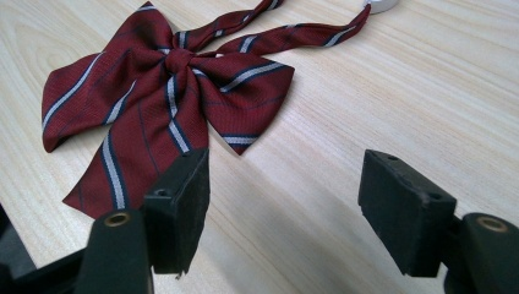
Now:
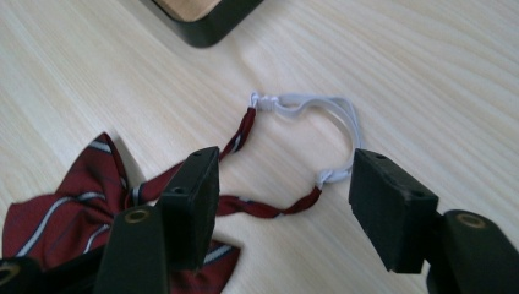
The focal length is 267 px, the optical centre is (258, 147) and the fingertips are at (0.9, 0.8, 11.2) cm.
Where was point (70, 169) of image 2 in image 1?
[114, 36]
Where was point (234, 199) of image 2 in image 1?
[282, 28]
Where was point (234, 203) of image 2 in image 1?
[282, 34]
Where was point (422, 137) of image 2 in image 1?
out of view
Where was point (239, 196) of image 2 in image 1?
[287, 25]
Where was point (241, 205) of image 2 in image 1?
[290, 32]
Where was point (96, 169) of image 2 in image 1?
[142, 28]
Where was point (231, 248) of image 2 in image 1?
[285, 66]
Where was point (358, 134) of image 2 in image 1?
out of view
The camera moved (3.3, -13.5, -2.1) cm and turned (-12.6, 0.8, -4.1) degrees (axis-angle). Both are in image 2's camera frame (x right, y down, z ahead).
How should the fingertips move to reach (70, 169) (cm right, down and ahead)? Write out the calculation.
In image 1: (114, 36)
Lens distortion: small
Corrected for the turn = (114, 36) rotated by (12.6, -0.8, 4.1) degrees = (101, -55)
Parallax in y = -55 − 169 = -224 px
Pixels from centre = -55 − 147 = -202 px
Depth = (focal length × move down − pixels from centre × move ahead) / parallax = (267 × (-13.5) − (-202) × (-2.1)) / (-224) = (-3604.5 − 424.2) / (-224) = -4028.7 / (-224) = 18.0 cm
Right of the camera ≈ -12.9 cm
Down from the camera ≈ 1.5 cm
From the fingertips = (right, down, depth) − fingertips = (-12.9, 1.5, 18.0) − (0.9, 0.8, 11.2) = (-13.8, 0.7, 6.8) cm
Would closing now pinch that exact spot? no
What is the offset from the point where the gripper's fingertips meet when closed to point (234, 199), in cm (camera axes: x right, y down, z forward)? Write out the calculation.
In image 1: (282, 28)
Lens distortion: small
Corrected for the turn = (282, 28) rotated by (12.6, -0.8, 4.1) degrees = (293, -49)
Parallax in y = -49 − 199 = -248 px
Pixels from centre = -49 − 147 = -196 px
Depth = (focal length × move down − pixels from centre × move ahead) / parallax = (267 × (-13.5) − (-196) × (-2.1)) / (-248) = (-3604.5 − 411.6) / (-248) = -4016.1 / (-248) = 16.2 cm
Right of the camera = (x − centre x) × depth / focal length = (234 − 258) × 16.2 / 267 = -1.5 cm
Down from the camera = (y − centre y) × depth / focal length = (199 − 147) × 16.2 / 267 = 3.2 cm
From the fingertips = (right, down, depth) − fingertips = (-1.5, 3.2, 16.2) − (0.9, 0.8, 11.2) = (-2.4, 2.4, 5.0) cm
Would closing now pinch that exact spot? no
